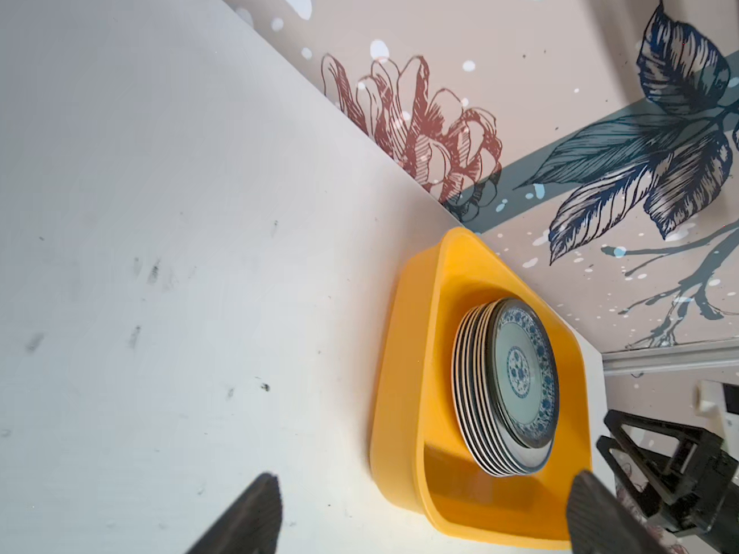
Would pixel (583, 288) be more than 88 cm from the camera in this shot?
=> no
I need to know which of pixel (659, 472) and pixel (111, 437) is farther from the camera.
=> pixel (659, 472)
What's the depth of pixel (162, 89) in this frame in centimetres? Round it.
=> 27 cm
Tell me how far into the scene pixel (659, 264) sits, measured from the camera. In centimetres, please. Round it.
=> 55 cm
What is the depth value of pixel (444, 421) in centimetres? Round it.
=> 40 cm
More than 72 cm between the camera and pixel (603, 222)?
=> no
Say how far pixel (111, 437) is from pixel (659, 264). In centimetres, please. Round it.
=> 68 cm
